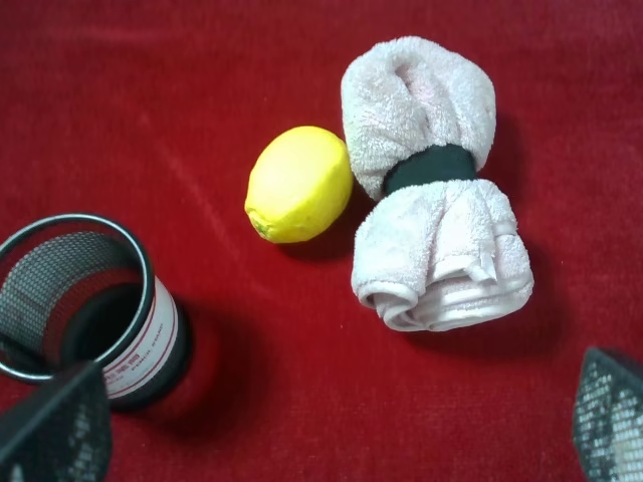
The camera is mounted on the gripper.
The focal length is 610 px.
depth to the spot at column 7, row 146: 45 cm
depth to the spot at column 198, row 50: 48 cm
depth to the spot at column 233, row 419: 37 cm
depth to the spot at column 130, row 315: 38 cm
depth to the spot at column 70, row 40: 49 cm
